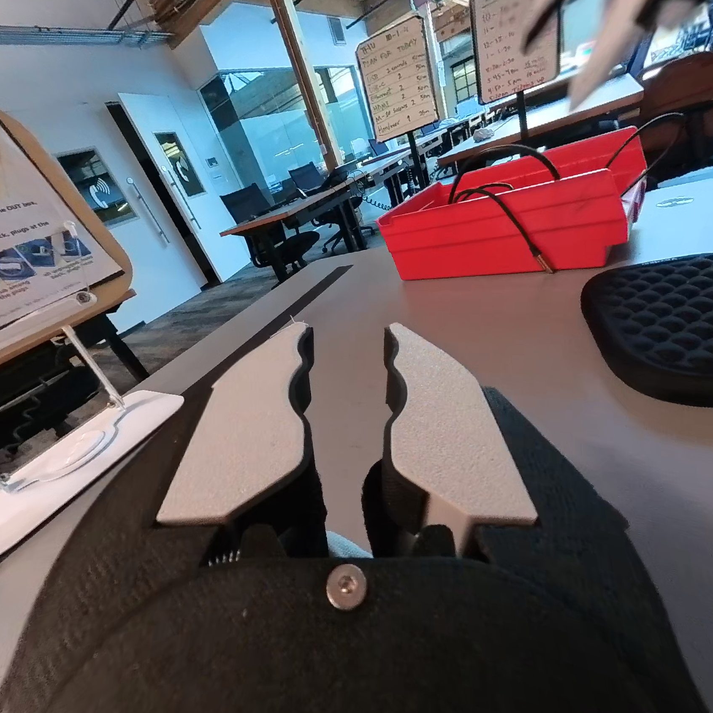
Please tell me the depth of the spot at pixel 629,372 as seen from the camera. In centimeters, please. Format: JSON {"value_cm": 23.2}
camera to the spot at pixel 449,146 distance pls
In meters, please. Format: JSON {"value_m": 4.906}
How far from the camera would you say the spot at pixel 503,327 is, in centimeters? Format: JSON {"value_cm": 34.2}
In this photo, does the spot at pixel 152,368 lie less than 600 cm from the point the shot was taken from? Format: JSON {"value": true}
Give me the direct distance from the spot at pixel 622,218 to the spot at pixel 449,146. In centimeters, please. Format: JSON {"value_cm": 551.5}
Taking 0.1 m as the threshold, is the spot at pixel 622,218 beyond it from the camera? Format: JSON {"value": true}
